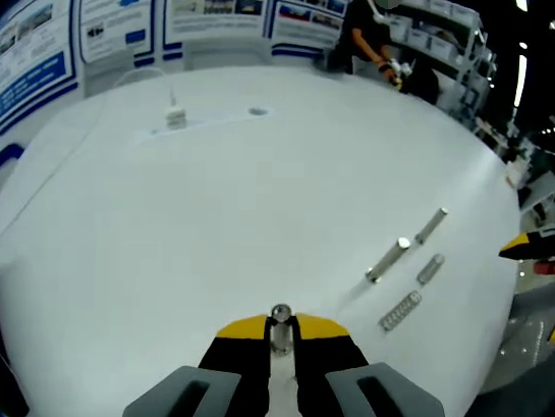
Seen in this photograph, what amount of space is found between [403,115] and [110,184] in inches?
34.62

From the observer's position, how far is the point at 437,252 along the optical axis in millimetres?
226

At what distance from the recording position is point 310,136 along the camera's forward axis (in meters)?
0.375

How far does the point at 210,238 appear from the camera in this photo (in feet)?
0.666

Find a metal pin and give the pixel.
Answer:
[280,329]

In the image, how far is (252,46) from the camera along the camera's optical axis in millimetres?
803

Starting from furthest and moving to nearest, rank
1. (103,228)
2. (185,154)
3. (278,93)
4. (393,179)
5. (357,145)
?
(278,93)
(357,145)
(393,179)
(185,154)
(103,228)

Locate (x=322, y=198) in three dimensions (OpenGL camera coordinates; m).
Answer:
(0.055, 0.013, -0.263)

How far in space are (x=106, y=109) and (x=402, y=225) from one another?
74.5cm

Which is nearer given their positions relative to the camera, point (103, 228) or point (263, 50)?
point (103, 228)

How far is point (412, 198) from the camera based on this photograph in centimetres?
29.6

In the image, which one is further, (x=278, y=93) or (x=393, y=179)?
(x=278, y=93)

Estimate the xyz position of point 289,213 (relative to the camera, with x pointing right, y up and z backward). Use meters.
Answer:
(0.013, -0.006, -0.238)

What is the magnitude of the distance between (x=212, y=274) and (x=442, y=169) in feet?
1.734

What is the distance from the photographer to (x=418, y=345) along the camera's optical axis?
0.143 m

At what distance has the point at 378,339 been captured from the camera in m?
0.150

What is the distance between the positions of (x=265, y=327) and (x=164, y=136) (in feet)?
1.162

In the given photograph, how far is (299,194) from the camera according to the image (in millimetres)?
262
